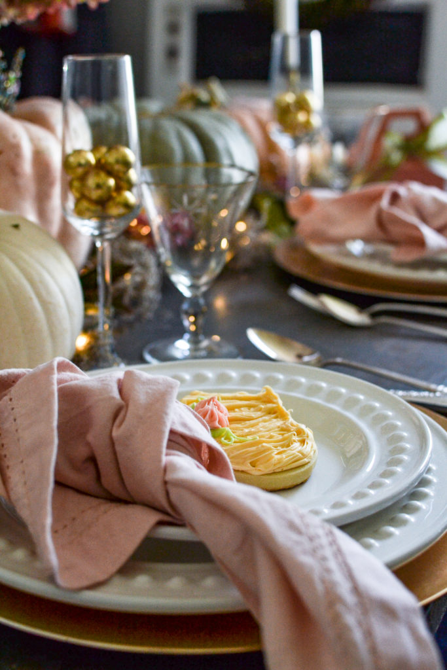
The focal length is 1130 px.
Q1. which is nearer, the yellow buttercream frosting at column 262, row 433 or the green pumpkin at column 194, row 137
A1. Going with the yellow buttercream frosting.

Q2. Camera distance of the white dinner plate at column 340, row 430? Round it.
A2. Approximately 65 cm.

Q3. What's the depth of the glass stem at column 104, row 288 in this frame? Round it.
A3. About 80 cm from the camera.

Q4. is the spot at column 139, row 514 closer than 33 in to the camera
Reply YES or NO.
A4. YES

